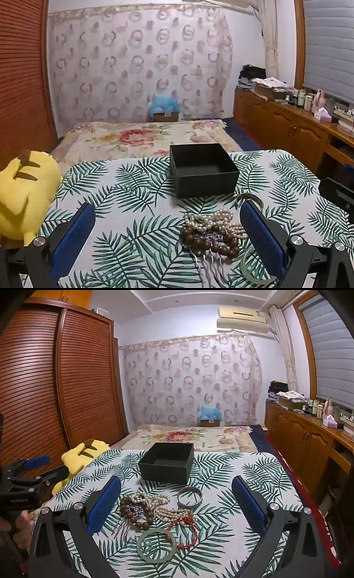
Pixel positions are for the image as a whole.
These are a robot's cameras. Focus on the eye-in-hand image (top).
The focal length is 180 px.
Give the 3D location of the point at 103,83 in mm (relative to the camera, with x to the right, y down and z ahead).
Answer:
(-868, -734, 1943)

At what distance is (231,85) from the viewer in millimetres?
2291

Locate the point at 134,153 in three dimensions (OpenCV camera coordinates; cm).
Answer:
(-26.1, 5.6, 107.8)

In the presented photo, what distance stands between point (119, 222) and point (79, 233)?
223 millimetres

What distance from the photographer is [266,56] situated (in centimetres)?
193.4

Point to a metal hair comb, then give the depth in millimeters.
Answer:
(207, 267), 206 millimeters

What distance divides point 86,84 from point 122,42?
660 millimetres

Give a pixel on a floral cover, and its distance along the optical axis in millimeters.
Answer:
(145, 135), 1333 millimeters

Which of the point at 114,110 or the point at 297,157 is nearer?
the point at 297,157

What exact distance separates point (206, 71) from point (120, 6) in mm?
1362

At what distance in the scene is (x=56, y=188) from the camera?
574 millimetres

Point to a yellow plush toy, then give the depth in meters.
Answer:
(19, 196), 0.370 meters

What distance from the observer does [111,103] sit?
2063 mm

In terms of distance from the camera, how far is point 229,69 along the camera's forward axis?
2.179 meters

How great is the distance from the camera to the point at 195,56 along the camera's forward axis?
2.038 metres

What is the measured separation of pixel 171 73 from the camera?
2.092 m

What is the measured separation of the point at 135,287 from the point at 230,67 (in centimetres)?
245.2

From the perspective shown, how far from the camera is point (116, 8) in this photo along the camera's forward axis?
1586 mm

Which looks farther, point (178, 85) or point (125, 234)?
point (178, 85)

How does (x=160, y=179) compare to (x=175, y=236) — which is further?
(x=160, y=179)
